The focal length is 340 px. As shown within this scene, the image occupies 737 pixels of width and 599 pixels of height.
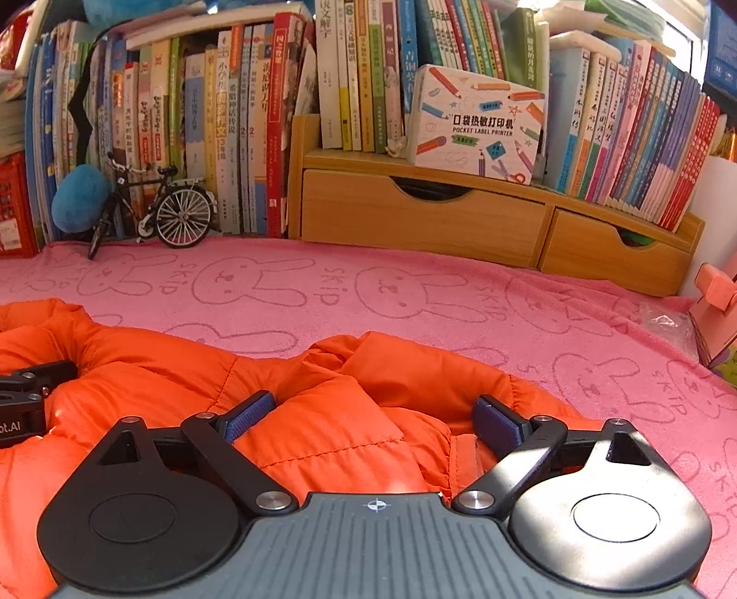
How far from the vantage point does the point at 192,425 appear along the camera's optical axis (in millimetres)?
83

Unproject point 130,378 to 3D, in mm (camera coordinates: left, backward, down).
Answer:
(98, -111, 24)

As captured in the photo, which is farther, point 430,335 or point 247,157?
point 247,157

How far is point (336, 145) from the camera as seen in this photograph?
1.078 feet

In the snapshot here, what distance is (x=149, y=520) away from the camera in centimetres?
4.3

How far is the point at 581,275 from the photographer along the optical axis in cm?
31.8

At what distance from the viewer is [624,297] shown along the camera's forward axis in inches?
12.03

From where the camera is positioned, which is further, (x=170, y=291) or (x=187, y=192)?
(x=187, y=192)

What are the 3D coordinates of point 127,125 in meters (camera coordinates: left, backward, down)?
(0.268, -0.255, -0.206)

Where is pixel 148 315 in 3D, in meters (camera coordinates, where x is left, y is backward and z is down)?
(0.167, -0.213, -0.002)

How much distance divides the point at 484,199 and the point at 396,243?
0.297ft

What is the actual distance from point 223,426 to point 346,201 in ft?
0.79

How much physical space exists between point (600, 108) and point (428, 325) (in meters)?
0.29

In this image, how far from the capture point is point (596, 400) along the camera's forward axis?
188mm

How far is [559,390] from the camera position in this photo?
195 millimetres

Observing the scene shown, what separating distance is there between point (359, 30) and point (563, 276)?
0.33 metres

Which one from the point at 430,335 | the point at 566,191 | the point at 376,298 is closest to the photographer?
the point at 430,335

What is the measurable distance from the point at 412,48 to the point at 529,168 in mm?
169

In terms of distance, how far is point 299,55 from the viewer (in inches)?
9.32

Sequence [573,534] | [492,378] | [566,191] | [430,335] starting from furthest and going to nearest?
1. [566,191]
2. [430,335]
3. [492,378]
4. [573,534]

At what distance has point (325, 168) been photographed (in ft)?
0.93

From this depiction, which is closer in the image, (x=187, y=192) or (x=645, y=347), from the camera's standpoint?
(x=645, y=347)

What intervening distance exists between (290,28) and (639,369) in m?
0.40
